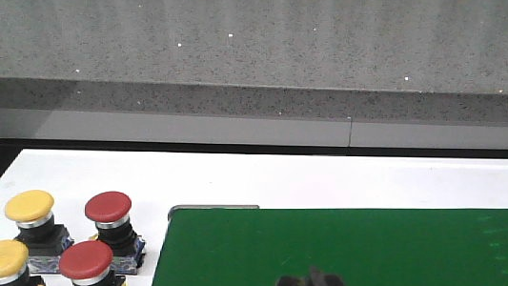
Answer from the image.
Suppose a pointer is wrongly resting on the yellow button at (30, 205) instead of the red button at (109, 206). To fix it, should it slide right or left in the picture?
Right
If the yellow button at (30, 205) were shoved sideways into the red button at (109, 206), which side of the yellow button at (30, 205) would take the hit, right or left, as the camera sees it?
Right
